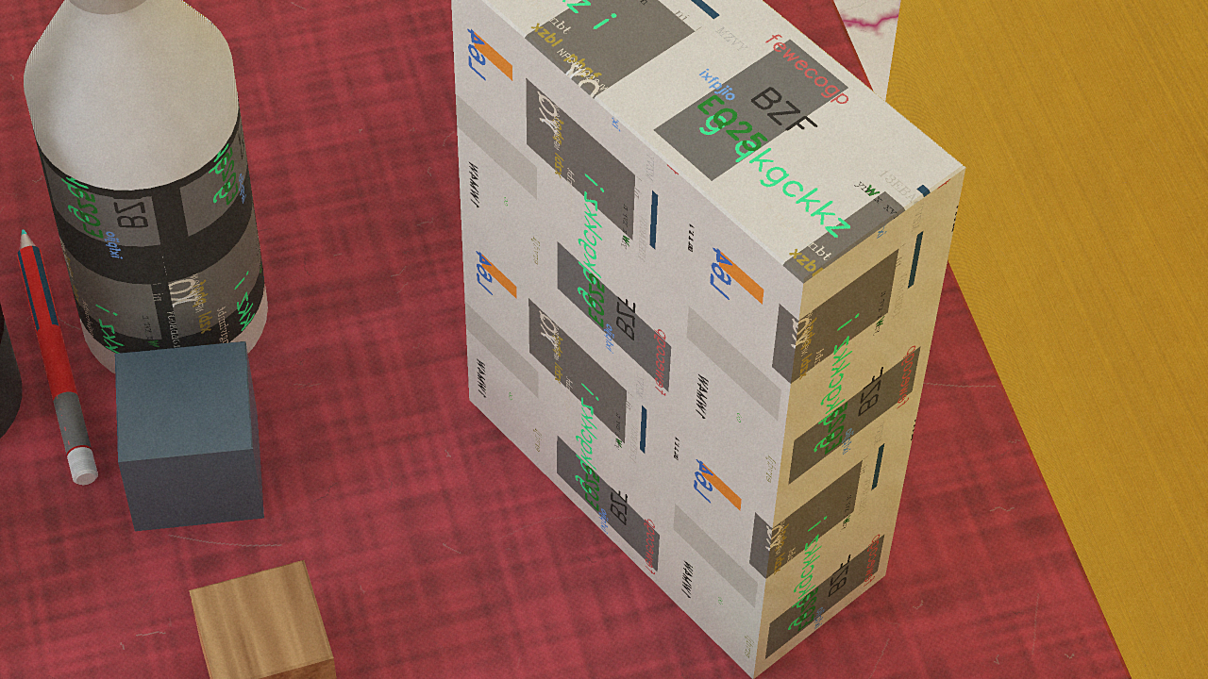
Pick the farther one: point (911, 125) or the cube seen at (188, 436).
cube seen at (188, 436)
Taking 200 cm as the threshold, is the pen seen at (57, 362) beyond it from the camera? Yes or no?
no
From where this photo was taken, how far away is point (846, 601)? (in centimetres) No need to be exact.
90
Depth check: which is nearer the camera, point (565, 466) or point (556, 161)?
point (556, 161)
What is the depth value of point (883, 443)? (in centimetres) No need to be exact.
83
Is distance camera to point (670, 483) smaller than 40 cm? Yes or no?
no
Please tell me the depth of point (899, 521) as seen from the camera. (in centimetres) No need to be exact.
92
